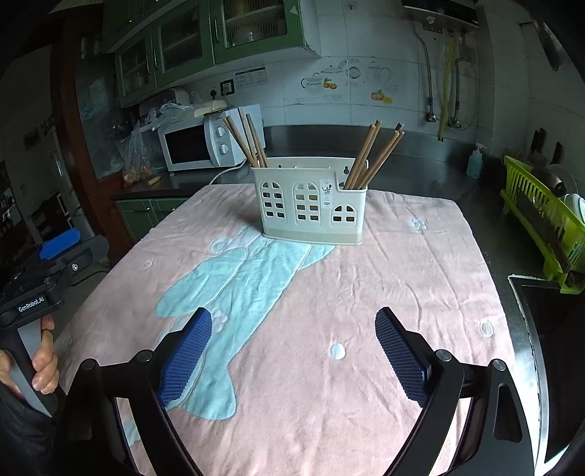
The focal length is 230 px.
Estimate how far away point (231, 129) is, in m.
0.324
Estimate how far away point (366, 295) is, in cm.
31.1
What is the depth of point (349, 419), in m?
0.181
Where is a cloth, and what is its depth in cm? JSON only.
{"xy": [309, 412], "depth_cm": 19.4}
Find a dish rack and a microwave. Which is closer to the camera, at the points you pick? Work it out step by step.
Dish rack: at (303, 202), depth ~ 37.2 cm
Microwave: at (197, 142), depth ~ 84.7 cm
Depths: 37.2 < 84.7
Closer: dish rack
